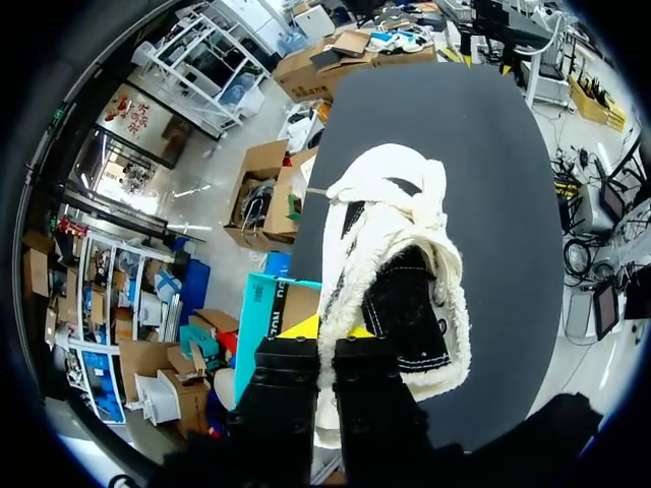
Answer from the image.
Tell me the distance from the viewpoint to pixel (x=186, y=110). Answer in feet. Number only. 7.2
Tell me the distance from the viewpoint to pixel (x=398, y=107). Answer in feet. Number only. 1.8
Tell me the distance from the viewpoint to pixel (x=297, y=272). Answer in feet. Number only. 1.8
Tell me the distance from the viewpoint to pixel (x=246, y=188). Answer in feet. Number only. 5.1
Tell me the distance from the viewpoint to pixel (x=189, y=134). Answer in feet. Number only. 11.5
